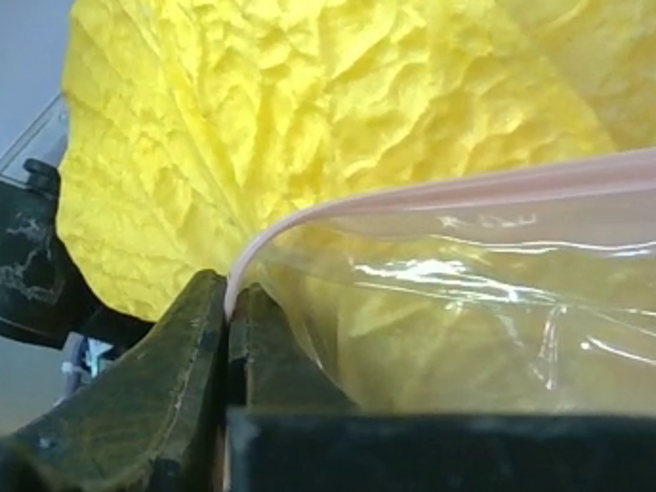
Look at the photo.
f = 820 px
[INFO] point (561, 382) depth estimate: 13 centimetres.
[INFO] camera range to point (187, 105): 14 centimetres.
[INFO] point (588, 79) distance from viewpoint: 13 centimetres.
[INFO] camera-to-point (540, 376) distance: 13 centimetres.
